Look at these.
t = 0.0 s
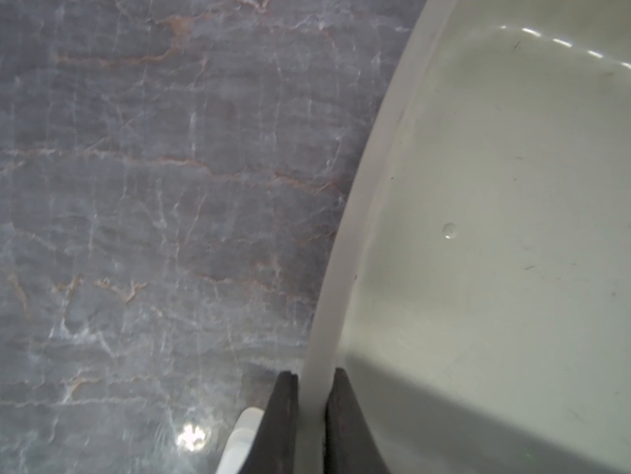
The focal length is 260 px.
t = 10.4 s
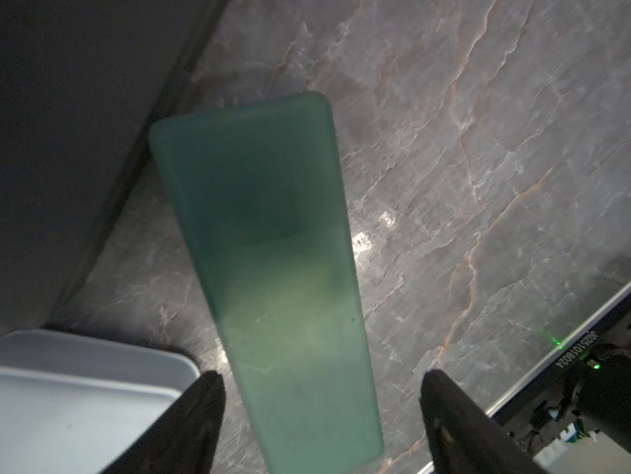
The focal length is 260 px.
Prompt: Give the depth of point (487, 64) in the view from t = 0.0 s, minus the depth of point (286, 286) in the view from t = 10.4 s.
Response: 2.4 cm

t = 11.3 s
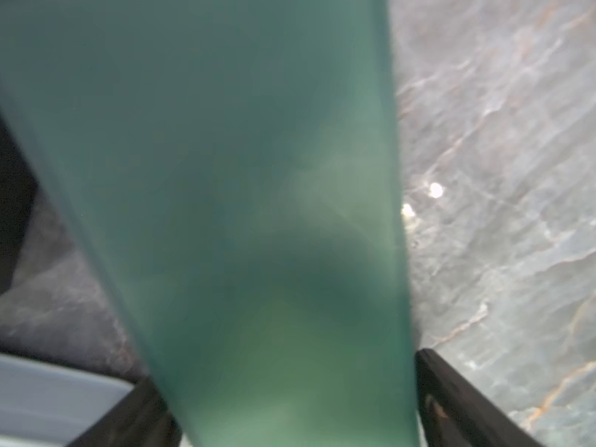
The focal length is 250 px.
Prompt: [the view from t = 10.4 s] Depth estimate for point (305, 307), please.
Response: 12.4 cm

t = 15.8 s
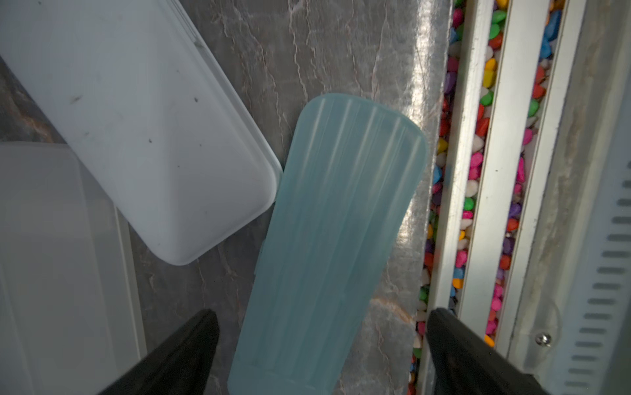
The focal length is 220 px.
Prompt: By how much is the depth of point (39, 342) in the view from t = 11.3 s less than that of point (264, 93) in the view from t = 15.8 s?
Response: 4.2 cm

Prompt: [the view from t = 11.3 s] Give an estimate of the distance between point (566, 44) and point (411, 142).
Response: 4.4 cm

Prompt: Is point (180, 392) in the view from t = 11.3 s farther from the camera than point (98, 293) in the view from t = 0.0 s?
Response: No

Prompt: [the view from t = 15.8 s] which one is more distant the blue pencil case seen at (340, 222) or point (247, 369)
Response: Point (247, 369)

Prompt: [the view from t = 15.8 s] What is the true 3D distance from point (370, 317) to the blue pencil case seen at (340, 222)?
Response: 7.9 cm

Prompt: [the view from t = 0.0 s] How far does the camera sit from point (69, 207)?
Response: 13.7 cm

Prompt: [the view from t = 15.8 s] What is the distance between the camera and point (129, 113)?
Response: 11.5 cm

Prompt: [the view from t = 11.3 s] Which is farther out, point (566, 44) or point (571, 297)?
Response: Point (571, 297)

